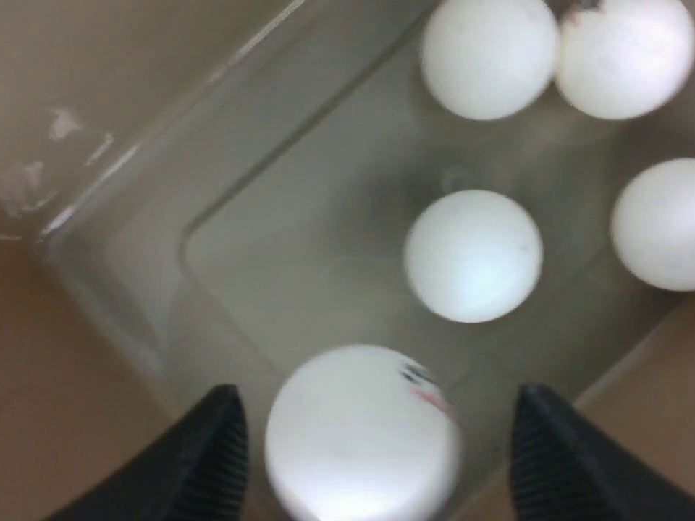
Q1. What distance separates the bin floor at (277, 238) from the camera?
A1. 21.3 centimetres.

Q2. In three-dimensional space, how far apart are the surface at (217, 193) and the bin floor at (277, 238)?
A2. 2.4 centimetres.

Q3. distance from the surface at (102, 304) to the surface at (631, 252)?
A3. 16.4 centimetres.

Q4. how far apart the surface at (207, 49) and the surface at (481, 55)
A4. 8.9 centimetres.

